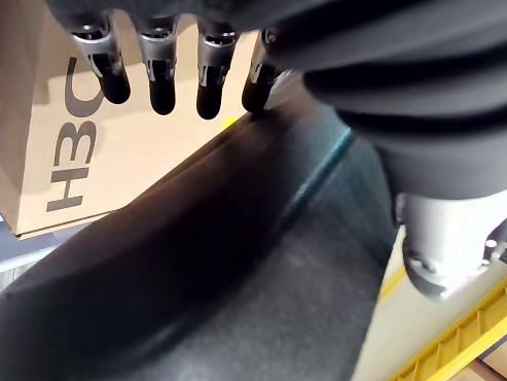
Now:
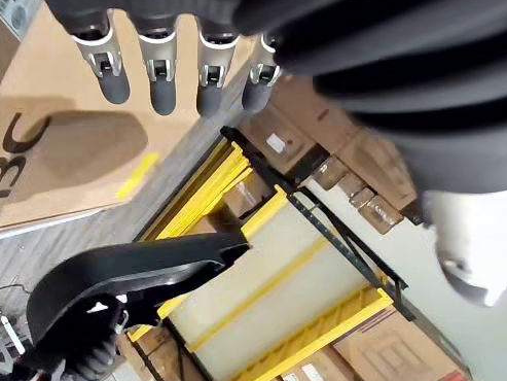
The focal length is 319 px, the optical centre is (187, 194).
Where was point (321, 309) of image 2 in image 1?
[454, 318]
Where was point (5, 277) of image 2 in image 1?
hidden
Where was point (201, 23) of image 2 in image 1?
on the gripper
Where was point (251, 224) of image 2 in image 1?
hidden
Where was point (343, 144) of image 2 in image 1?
hidden
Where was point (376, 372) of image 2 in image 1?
out of view
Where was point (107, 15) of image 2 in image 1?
on the gripper
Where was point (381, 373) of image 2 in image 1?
out of view
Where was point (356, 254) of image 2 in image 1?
hidden
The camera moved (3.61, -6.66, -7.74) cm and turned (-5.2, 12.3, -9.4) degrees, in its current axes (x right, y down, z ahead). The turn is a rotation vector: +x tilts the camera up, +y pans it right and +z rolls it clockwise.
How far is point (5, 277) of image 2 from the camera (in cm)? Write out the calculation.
Match in image 1: hidden, so can't triangulate
Estimated depth ≈ 156.1 cm
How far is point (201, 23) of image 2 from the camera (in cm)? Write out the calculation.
Match in image 1: it moves with the camera, so can't triangulate
Estimated depth ≈ 9.8 cm
